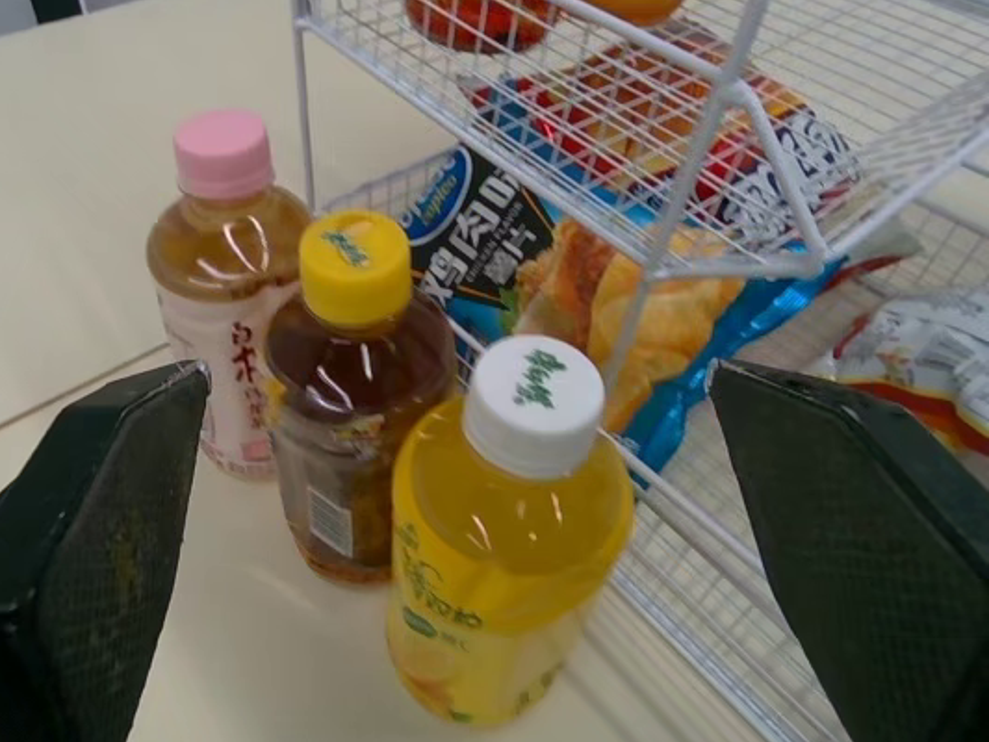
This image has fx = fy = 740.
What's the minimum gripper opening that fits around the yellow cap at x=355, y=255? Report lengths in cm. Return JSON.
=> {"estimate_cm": 2.8}
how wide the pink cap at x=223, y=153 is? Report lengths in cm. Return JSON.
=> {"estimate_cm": 2.8}
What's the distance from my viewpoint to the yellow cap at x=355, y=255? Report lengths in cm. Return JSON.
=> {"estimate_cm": 19.1}
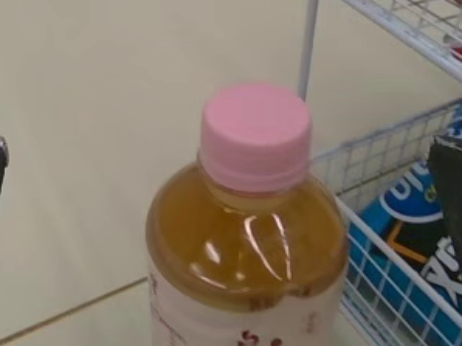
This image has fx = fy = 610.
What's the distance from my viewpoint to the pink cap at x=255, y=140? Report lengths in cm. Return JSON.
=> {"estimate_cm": 15.6}
